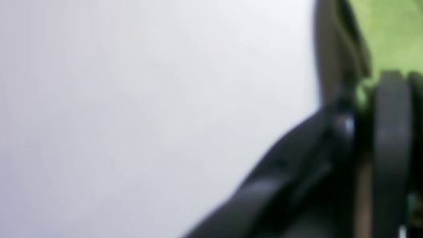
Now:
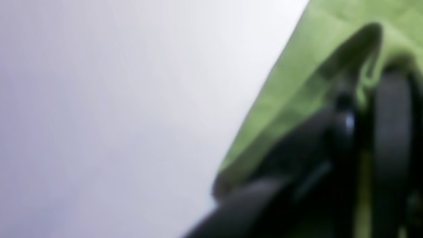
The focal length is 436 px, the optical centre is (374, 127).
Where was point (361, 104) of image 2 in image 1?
on the gripper
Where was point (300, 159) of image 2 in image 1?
on the gripper
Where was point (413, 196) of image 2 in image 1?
on the gripper
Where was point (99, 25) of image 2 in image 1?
out of view
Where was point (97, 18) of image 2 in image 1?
out of view
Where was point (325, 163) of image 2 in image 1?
on the gripper
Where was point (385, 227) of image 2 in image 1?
on the gripper
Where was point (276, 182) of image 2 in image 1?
on the gripper
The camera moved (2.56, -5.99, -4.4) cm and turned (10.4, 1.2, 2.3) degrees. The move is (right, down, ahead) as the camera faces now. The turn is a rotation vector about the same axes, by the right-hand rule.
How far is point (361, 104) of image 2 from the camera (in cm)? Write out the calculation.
In image 1: it moves with the camera, so can't triangulate
Estimated depth ≈ 10.7 cm
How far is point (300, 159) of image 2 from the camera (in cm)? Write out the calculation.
In image 1: it moves with the camera, so can't triangulate
Estimated depth ≈ 8.7 cm
